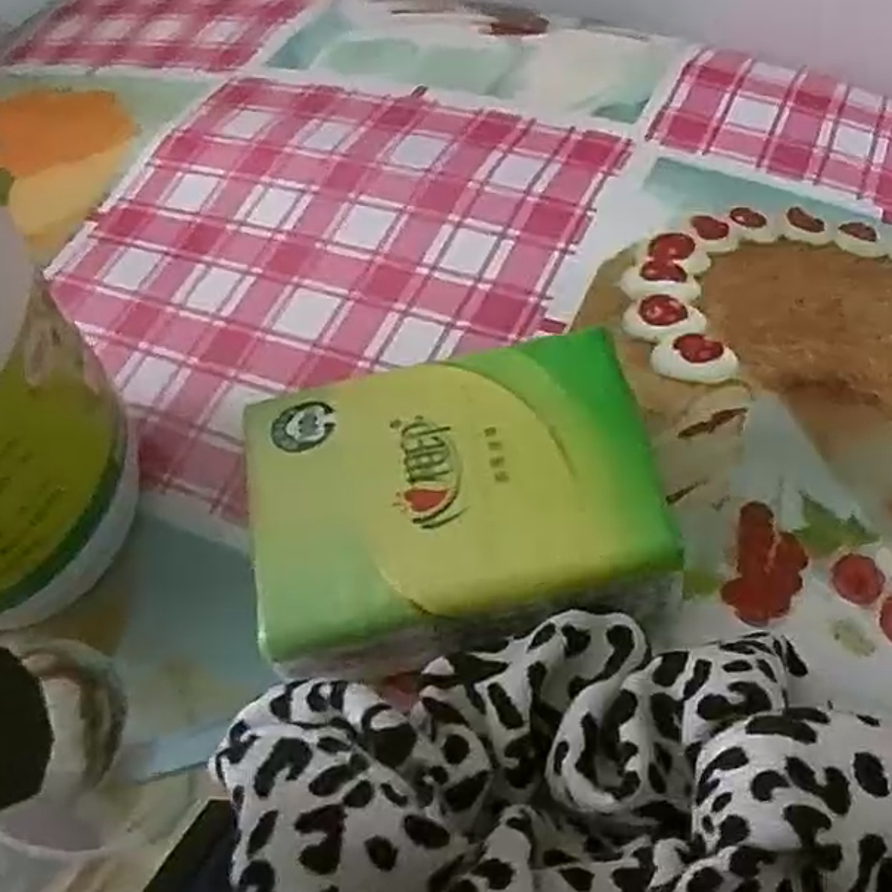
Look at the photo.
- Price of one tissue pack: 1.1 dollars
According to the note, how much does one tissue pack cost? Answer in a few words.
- 1.1 dollars
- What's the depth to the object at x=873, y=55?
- Somewhere near 24.6 cm.
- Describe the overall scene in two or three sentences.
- A green and yellow tissue pack lies on a tablecloth printed with pink checks, fruit and baked goods. A white fabric item with black spots is bunched up in front of it. Part of a container with a green label is visible at the left edge.
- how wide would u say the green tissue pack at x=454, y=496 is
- Maybe 6.3 cm.
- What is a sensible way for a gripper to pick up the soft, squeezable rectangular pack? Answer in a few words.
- Grip its sides gently
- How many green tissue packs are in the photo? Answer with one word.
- One
